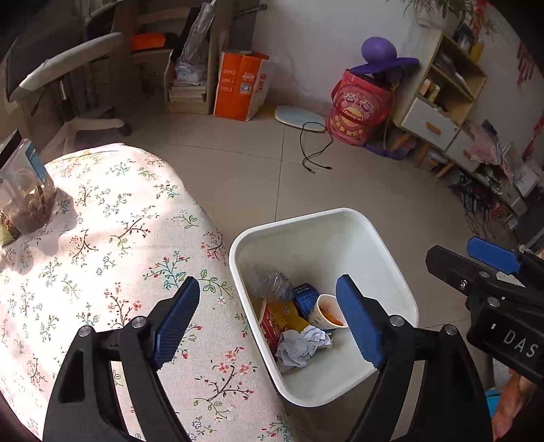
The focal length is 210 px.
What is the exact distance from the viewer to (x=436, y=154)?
0.899 m

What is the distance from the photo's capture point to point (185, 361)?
0.163 meters

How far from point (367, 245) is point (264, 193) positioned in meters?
0.418

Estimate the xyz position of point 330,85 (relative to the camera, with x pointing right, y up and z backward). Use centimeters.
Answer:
(35.0, 77.9, -94.6)

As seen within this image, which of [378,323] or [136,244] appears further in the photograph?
[136,244]

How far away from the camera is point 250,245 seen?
25.8cm

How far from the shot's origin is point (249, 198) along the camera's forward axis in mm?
640

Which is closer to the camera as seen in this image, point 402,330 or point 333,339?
point 402,330

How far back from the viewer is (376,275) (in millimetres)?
295

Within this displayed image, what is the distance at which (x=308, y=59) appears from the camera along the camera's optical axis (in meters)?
0.837

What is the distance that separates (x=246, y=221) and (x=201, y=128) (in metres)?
0.531

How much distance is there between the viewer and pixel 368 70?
667 millimetres

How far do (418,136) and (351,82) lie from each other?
0.463 meters

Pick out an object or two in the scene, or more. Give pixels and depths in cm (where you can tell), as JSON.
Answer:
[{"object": "crumpled paper ball", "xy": [302, 343], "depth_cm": 30.3}, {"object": "clear plastic bottle", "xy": [268, 282]}, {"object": "white bin", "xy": [385, 253], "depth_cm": 27.7}, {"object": "floral cloth", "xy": [101, 245], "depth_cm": 20.7}, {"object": "clear jar", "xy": [24, 193]}, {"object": "paper cup", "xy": [326, 312], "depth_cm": 38.2}]

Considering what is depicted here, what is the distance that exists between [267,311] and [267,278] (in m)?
0.075

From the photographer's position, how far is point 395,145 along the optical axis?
3.118 ft

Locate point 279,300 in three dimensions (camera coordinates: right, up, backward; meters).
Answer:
(0.026, -0.165, -0.438)

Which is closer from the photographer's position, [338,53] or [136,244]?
[136,244]
